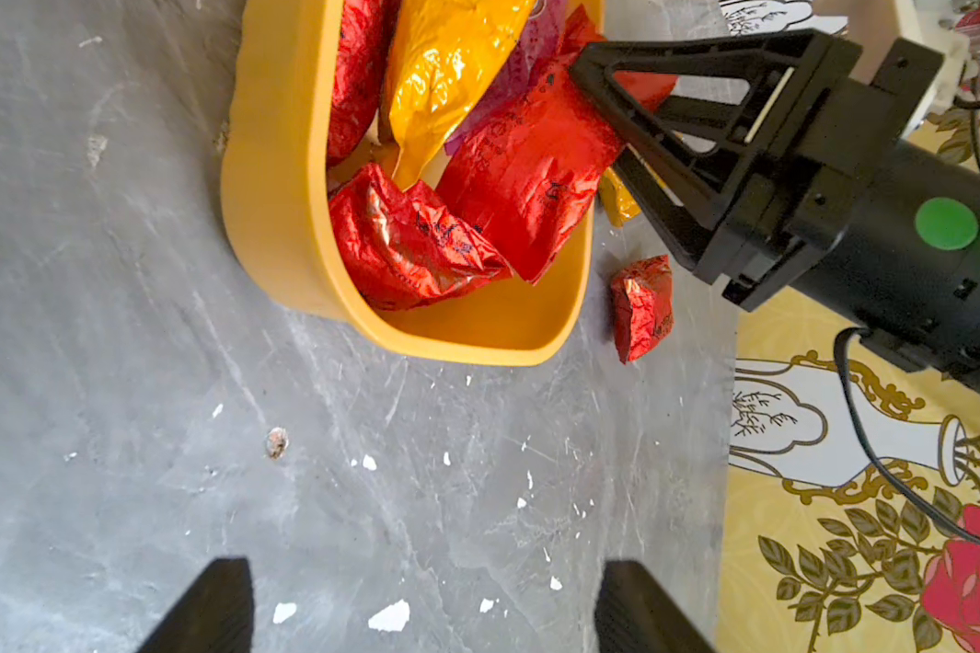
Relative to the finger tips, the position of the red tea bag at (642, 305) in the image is higher.
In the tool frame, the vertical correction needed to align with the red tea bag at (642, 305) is 0.14 meters down.
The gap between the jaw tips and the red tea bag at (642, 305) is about 0.37 meters.
